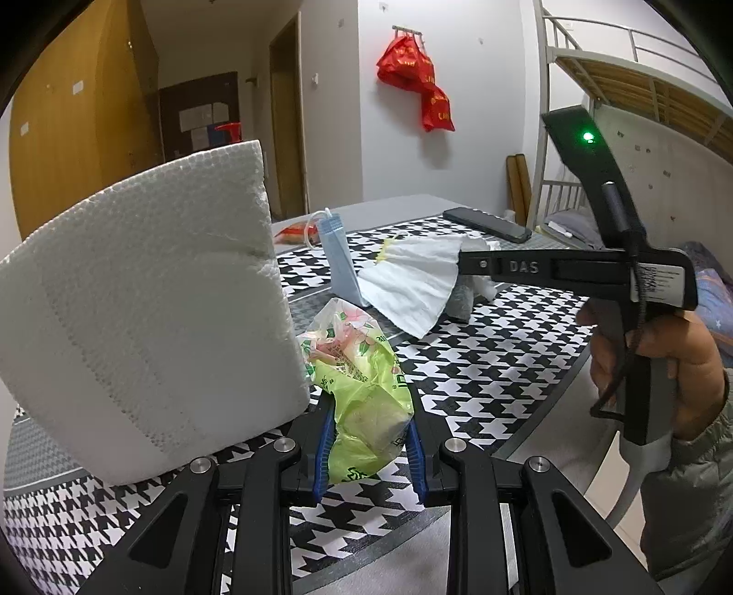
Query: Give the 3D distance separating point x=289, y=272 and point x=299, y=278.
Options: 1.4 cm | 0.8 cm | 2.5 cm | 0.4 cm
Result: 2.5 cm
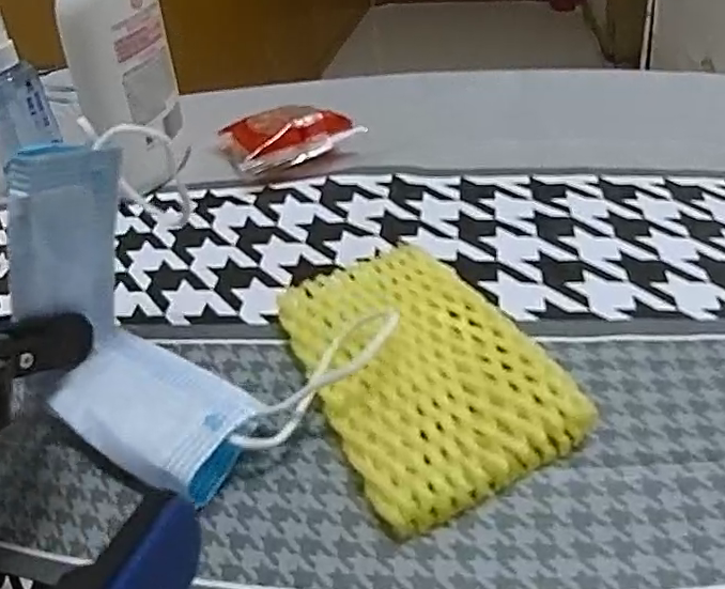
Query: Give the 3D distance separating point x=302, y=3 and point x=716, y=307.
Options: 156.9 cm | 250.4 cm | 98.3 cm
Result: 250.4 cm
